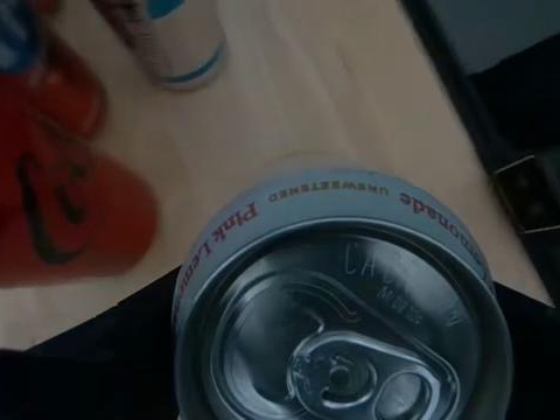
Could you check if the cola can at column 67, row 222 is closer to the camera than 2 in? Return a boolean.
False
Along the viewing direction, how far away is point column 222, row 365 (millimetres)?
I'd estimate 68 mm.
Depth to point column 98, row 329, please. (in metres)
Around 0.064 m.
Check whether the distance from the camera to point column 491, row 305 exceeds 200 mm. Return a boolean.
False
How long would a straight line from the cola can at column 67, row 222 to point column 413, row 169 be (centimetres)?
Around 20.6 cm, point to point.
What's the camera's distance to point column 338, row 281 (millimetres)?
66 mm.
